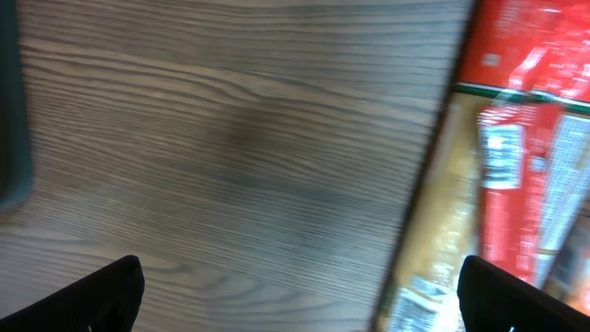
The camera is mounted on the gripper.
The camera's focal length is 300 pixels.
Query: how far apart the spot at (179, 305) and the spot at (100, 53)
(A) 99mm (B) 217mm
Result: B
Query: For the spot at (497, 300) and the spot at (100, 53), which is farther from the camera?
(A) the spot at (100, 53) (B) the spot at (497, 300)
Result: A
Query: Checking: how far is the spot at (123, 317) from the spot at (497, 300)?
(A) 23mm (B) 48mm (C) 100mm (D) 209mm
Result: C
Query: Ranking the spot at (180, 132) and the spot at (123, 317) by distance from the camera, which comes out farther?
(A) the spot at (180, 132) (B) the spot at (123, 317)
Result: A
Query: Work out how far the spot at (396, 96) is from the camera's viewpoint.
(A) 332mm (B) 191mm (C) 110mm
Result: B
Query: Given 100mm, is the spot at (475, 159) nearer the camera than that?
(A) Yes (B) No
Result: B
